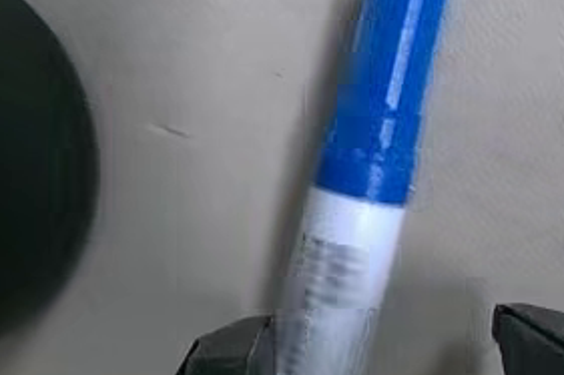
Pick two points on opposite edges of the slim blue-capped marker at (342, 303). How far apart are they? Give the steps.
Physical span ≈ 1.3 cm
Edges: (286, 290), (375, 312)
Span in pixels = √((375 - 286)² + (312 - 290)²) = 92 px
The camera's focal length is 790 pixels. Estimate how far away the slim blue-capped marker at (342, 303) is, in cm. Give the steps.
Distance = focal length × physical span / span in pixels = 790 × 1.3 / 92 = 11.2 cm
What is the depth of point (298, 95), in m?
0.11
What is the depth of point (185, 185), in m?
0.12
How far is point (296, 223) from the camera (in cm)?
11.9
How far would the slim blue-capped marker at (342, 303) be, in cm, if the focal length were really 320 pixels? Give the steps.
Distance = focal length × physical span / span in pixels = 320 × 1.3 / 92 = 4.5 cm
